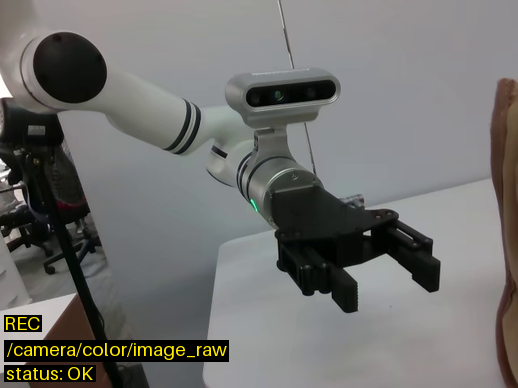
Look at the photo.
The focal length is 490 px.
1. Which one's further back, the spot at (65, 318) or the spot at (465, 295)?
The spot at (65, 318) sits farther back.
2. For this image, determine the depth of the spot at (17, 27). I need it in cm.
The depth is 43.6 cm.
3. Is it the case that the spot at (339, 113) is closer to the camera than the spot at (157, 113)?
No.
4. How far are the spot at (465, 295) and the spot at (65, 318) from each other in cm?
Approximately 98.9 cm.
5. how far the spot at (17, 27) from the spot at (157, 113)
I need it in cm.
Roughly 14.2 cm.
